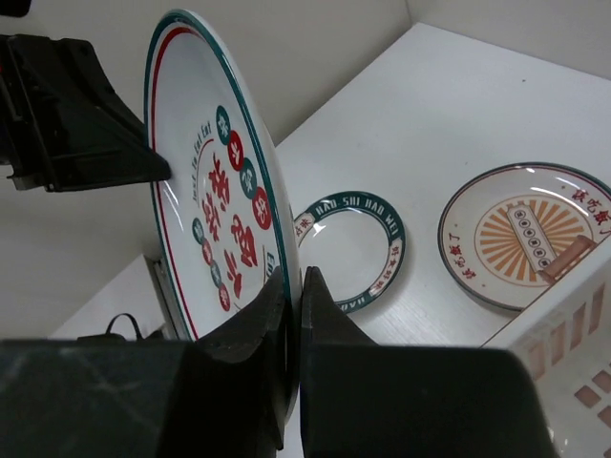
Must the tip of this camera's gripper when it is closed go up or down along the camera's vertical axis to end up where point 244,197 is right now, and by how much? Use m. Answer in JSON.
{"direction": "up", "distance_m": 0.032}

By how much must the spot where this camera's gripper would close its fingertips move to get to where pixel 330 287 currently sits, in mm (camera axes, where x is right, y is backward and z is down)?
(30, -382, 68)

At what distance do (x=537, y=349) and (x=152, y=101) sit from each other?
0.33 metres

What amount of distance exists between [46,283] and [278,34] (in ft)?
2.08

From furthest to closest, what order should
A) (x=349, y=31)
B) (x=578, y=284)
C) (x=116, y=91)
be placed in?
(x=349, y=31) → (x=116, y=91) → (x=578, y=284)

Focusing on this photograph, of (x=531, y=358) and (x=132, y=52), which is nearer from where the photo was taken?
(x=531, y=358)

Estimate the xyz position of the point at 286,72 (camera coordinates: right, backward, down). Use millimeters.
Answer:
(-51, -705, -292)

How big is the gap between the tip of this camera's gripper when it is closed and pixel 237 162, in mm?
60

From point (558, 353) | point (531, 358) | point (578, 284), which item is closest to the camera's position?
point (578, 284)

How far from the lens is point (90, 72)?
26.3 cm

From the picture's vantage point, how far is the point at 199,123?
0.20m

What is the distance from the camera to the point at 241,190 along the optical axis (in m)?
0.17

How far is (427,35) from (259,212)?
2.333ft

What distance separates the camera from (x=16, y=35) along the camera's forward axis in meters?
0.23

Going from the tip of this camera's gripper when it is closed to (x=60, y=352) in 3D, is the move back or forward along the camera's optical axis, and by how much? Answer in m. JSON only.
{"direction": "back", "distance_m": 0.116}

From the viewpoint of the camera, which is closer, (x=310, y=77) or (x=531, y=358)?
(x=531, y=358)

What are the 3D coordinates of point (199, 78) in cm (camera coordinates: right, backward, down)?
(-5.4, -17.4, -6.9)

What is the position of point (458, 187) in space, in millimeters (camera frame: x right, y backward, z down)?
(203, -525, -55)

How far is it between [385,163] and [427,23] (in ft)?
1.15

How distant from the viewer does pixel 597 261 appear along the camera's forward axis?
10.22 inches

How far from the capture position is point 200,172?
217 mm

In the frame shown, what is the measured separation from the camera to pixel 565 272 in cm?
26.9

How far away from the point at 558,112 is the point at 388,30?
15.51 inches

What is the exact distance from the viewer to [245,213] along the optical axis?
172mm

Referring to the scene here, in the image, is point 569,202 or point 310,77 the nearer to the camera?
point 569,202

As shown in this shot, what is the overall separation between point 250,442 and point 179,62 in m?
0.17

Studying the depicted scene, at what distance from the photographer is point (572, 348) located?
34.6cm
